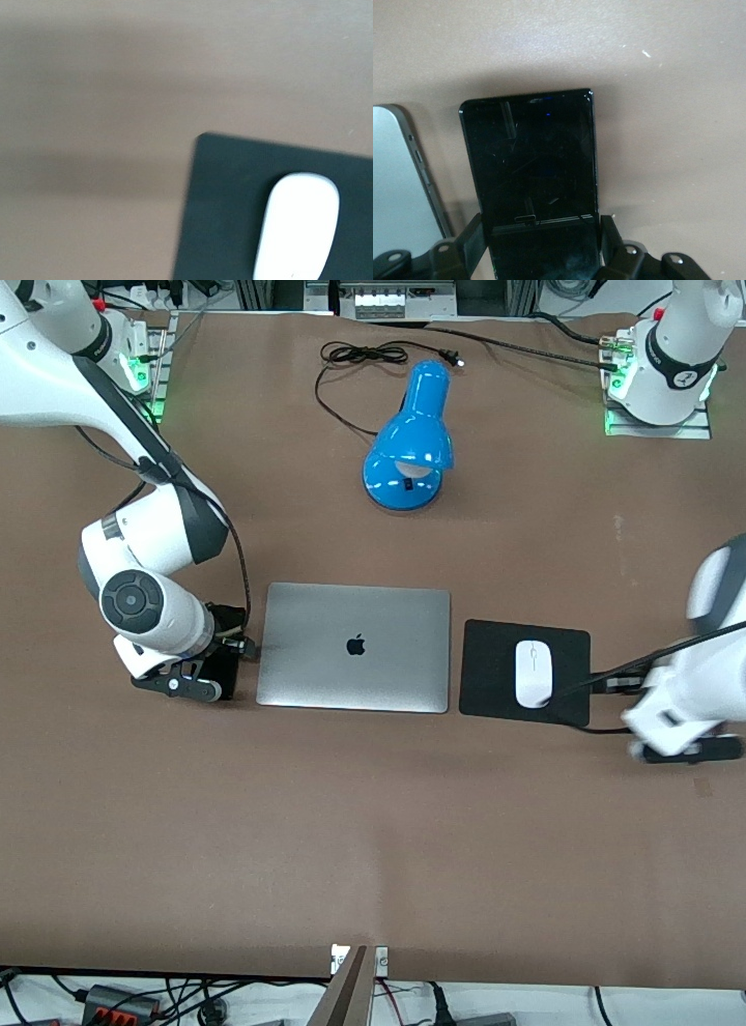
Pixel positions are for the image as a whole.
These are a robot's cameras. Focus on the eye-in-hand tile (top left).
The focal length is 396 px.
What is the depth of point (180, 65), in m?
0.295
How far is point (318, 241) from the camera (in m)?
0.326
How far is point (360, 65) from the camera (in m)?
0.295
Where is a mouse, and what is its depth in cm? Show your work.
Pixel: (295, 231)
Opposite edges: (262, 228), (332, 241)
Apparent span = √((332 - 262)² + (241 - 228)²) = 71 px
True span ≈ 6.0 cm
Distance = focal length · true span / apparent span = 396 · 6.0 / 71 = 33.5 cm
